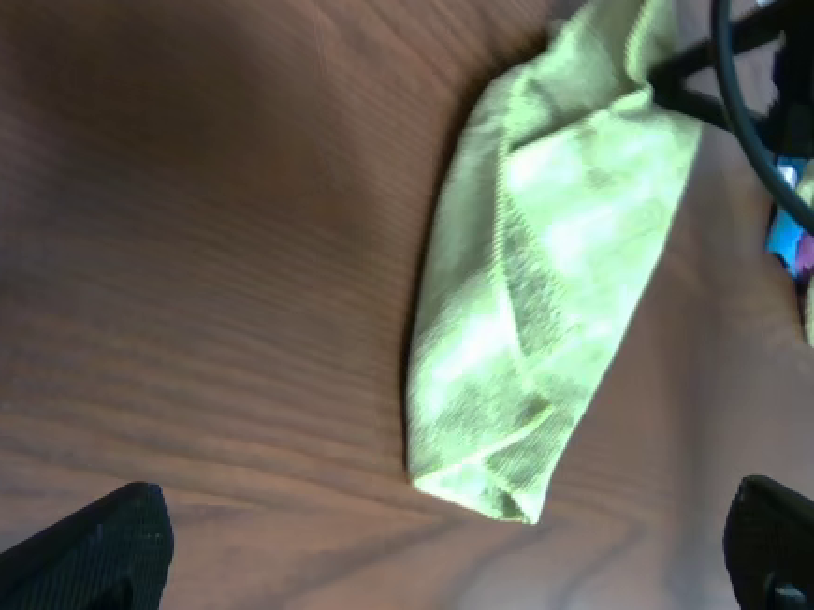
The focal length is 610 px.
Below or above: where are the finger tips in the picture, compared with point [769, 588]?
In the picture, the finger tips are above point [769, 588].
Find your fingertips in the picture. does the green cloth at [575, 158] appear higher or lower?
The green cloth at [575, 158] is higher in the picture.
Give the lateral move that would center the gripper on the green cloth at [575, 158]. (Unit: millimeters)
68 mm to the right to line up with the green cloth at [575, 158].
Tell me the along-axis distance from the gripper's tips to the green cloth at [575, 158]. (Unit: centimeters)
22.8 cm more.
